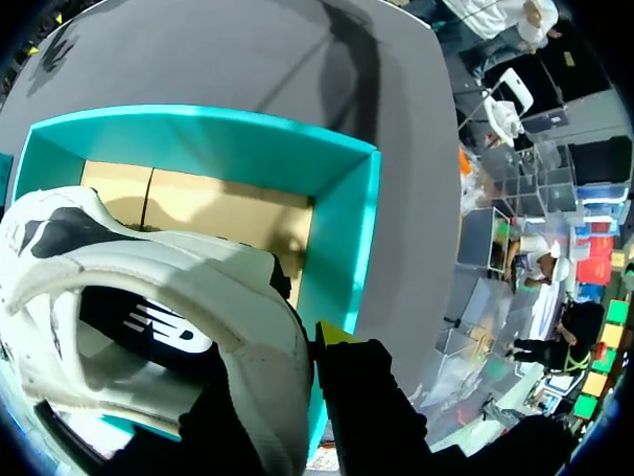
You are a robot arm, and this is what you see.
Q: Tell me the distance between the camera and the point at [464, 269]. (Unit: mm) Leave out the unit.
A: 1440
Q: Depth to the point at [255, 65], please. (Unit: mm) Leave out the unit.
A: 247
Q: Find the distance between the point at [464, 91] and the camera. (Unit: mm) Leave out the unit.
A: 1504
Q: Of the two, the point at [200, 141] and the point at [308, 77], which is closest to the camera?
A: point at [200, 141]
